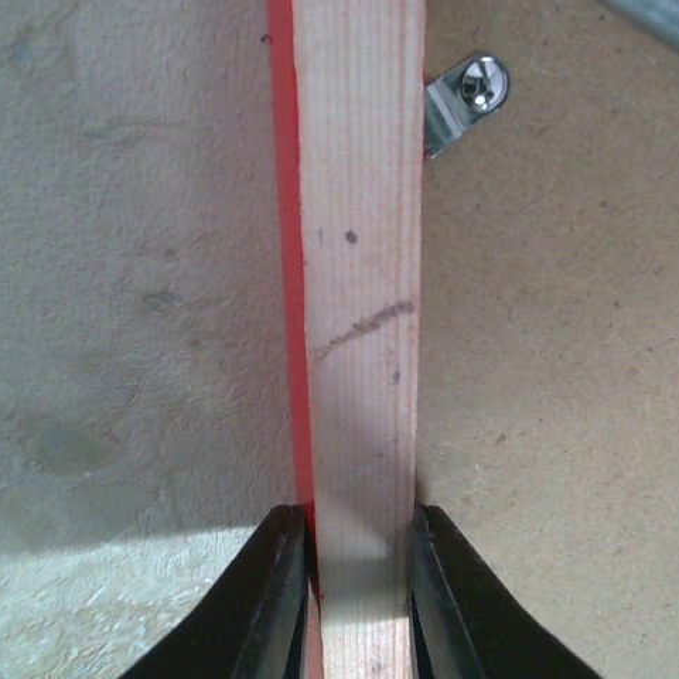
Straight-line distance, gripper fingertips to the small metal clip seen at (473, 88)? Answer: 73 millimetres
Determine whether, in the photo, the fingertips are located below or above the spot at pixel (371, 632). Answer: above
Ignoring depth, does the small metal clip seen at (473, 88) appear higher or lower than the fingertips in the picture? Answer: higher
